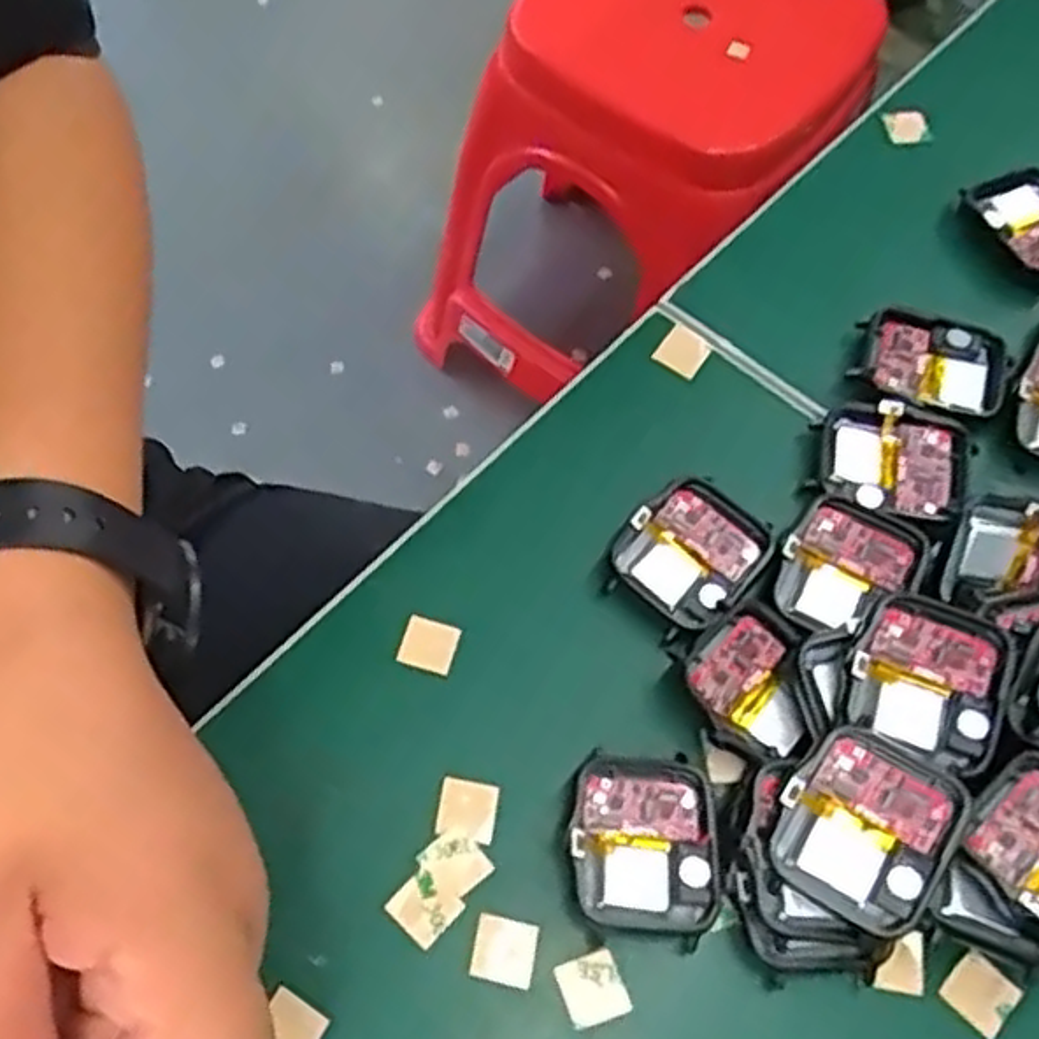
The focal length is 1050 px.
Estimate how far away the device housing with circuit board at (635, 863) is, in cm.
27.5
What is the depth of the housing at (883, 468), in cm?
32.3
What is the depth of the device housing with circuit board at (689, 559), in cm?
31.3
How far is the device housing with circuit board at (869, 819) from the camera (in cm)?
25.5
